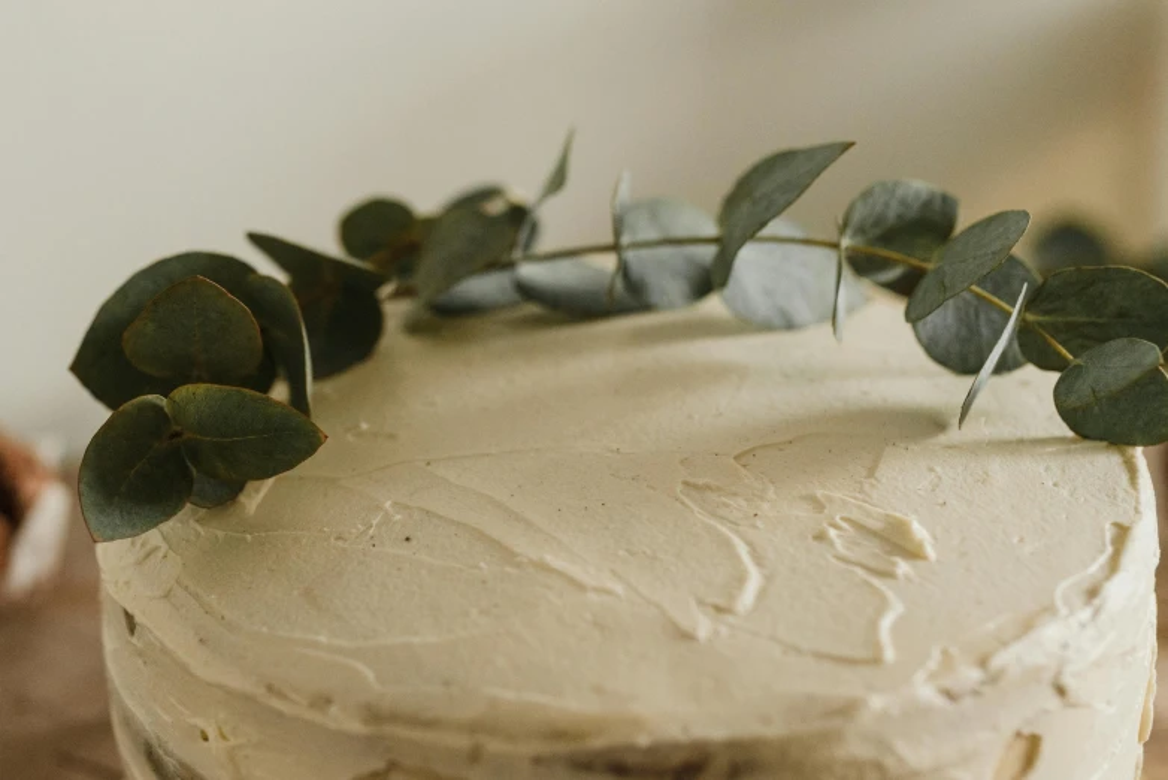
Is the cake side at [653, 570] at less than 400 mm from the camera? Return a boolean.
True

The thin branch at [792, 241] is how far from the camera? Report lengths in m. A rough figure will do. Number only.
0.38

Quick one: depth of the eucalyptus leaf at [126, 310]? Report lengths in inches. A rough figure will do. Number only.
14

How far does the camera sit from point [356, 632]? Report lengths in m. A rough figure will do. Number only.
0.30

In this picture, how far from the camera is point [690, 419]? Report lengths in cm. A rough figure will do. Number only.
36

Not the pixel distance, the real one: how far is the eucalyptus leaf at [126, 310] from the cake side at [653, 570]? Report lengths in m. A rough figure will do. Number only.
0.12

